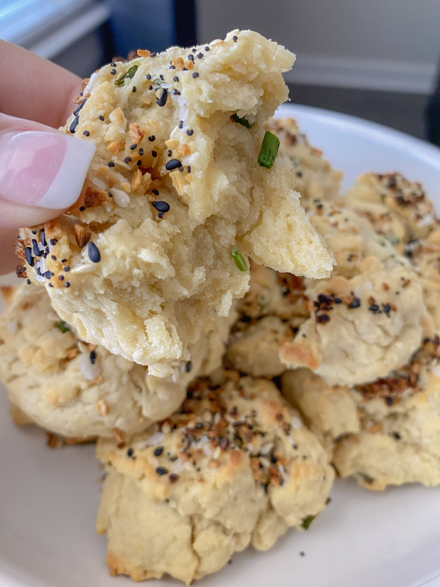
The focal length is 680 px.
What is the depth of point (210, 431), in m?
0.153
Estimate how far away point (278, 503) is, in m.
0.151
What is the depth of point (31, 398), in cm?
14.8
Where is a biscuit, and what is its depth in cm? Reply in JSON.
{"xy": [173, 199], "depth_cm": 11.0}
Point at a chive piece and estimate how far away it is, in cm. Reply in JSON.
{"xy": [268, 150], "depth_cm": 11.4}
